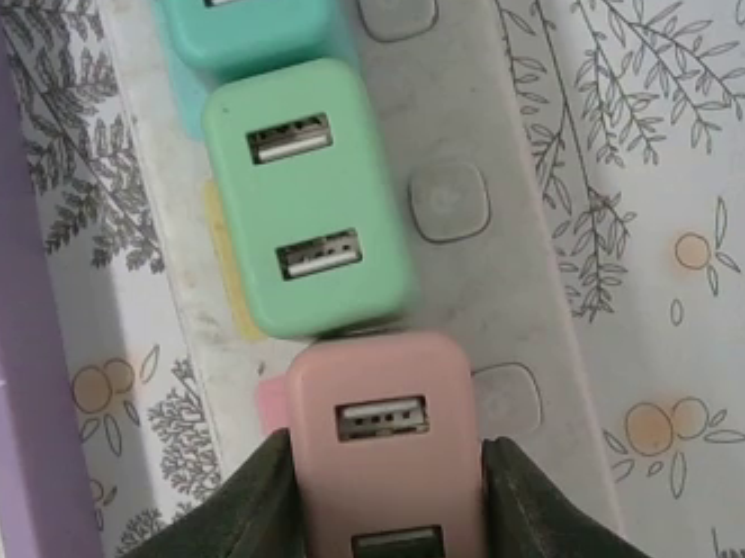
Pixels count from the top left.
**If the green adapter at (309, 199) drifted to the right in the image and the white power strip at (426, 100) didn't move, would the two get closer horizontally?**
yes

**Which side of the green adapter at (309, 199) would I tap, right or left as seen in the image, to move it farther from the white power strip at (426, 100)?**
right

